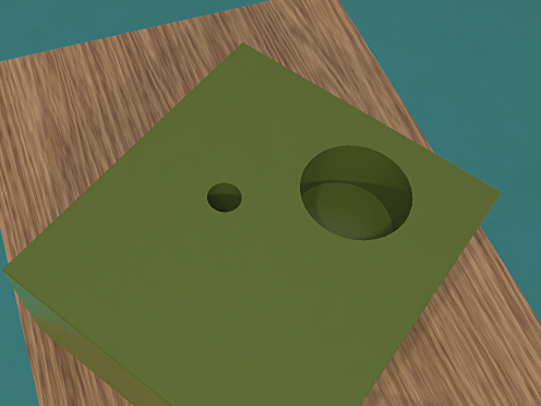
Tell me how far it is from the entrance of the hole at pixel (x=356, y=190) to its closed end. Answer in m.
0.027 meters
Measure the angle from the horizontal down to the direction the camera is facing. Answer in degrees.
57°
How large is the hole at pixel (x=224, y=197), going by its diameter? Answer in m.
0.014 meters
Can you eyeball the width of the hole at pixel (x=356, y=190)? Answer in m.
0.045 meters
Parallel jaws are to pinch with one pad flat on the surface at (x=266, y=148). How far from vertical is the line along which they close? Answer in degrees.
0°
